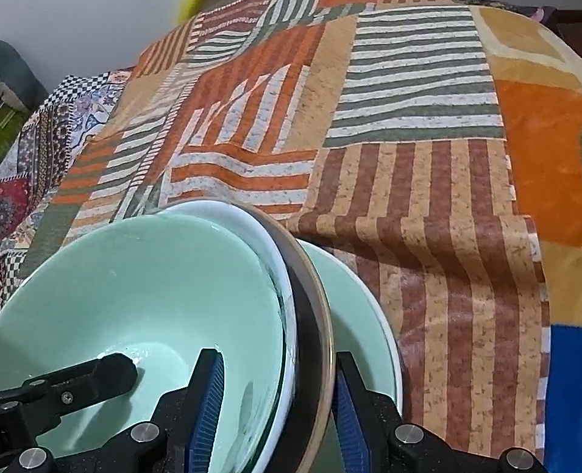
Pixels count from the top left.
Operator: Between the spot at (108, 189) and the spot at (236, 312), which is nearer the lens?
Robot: spot at (236, 312)
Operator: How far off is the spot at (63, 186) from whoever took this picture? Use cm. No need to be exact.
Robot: 44
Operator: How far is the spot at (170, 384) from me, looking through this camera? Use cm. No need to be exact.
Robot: 15
